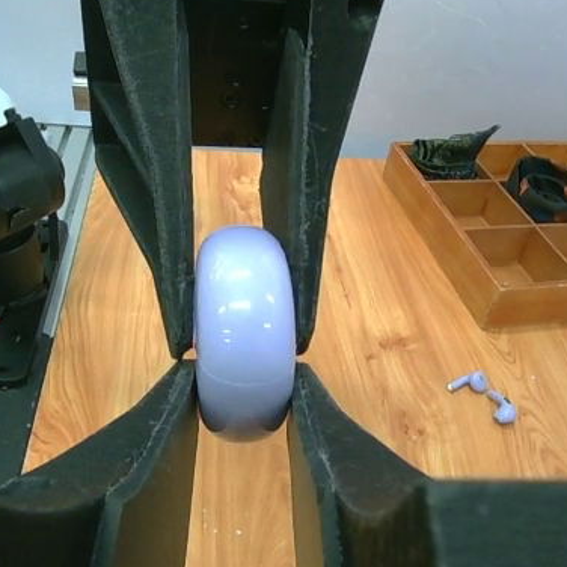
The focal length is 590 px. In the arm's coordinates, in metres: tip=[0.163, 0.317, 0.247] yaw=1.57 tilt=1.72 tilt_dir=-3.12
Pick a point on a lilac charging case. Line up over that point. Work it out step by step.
Lilac charging case: pixel (242, 281)
Spot straight below the gripper: (244, 376)
Offset right in the picture: about -0.005 m
Offset up in the picture: about -0.007 m (as if seen from straight overhead; perspective puts the point's pixel above the landing spot)
Picture right, in the arm's axes = (cos(yaw), sin(yaw)) = (cos(1.57), sin(1.57)) = (0.001, 1.000)
Picture up, in the arm's axes = (-sin(yaw), cos(yaw)) = (-1.000, 0.001)
Move = offset right * picture right + offset up * picture up = -0.005 * (0.001, 1.000) + (-0.007) * (-1.000, 0.001) = (0.007, -0.005) m
New position = tip + move = (0.163, 0.317) + (0.007, -0.005) = (0.170, 0.312) m
Length of the move = sqrt(0.007^2 + (-0.005)^2) = 0.009 m
Lined up before moving (within 0.02 m)? 0.009 < 0.02, so yes
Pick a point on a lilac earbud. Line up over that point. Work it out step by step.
Lilac earbud: pixel (477, 382)
Spot straight below the gripper: (244, 376)
Offset right in the picture: about 0.207 m
Offset up in the picture: about 0.211 m
Picture right, in the arm's axes = (cos(yaw), sin(yaw)) = (cos(1.57), sin(1.57)) = (0.001, 1.000)
Picture up, in the arm's axes = (-sin(yaw), cos(yaw)) = (-1.000, 0.001)
Move = offset right * picture right + offset up * picture up = 0.207 * (0.001, 1.000) + 0.211 * (-1.000, 0.001) = (-0.211, 0.207) m
New position = tip + move = (0.163, 0.317) + (-0.211, 0.207) = (-0.048, 0.524) m
Length of the move = sqrt((-0.211)^2 + 0.207^2) = 0.296 m
Lined up before moving (within 0.02 m)? 0.296 >= 0.02, so no
